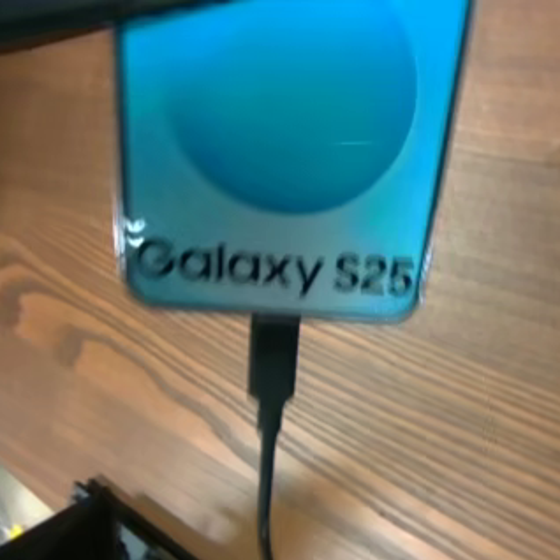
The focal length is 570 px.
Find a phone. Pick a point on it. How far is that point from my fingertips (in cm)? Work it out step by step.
Where the fingertips would meet: at (363, 525), depth ≈ 9.5 cm
Phone: at (289, 94), depth ≈ 11.5 cm
Forward = object depth − fingertip depth = 11.5 − 9.5 = 2.0 cm
Right of the fingertips ≈ -1.5 cm
Down from the fingertips ≈ -7.9 cm
Total distance = √(forward² + right² + down²) = √(2.0² + (-1.5)² + (-7.9)²) = 8.3 cm
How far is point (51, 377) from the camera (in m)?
0.586
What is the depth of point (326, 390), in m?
0.404
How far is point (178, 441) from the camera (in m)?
0.480
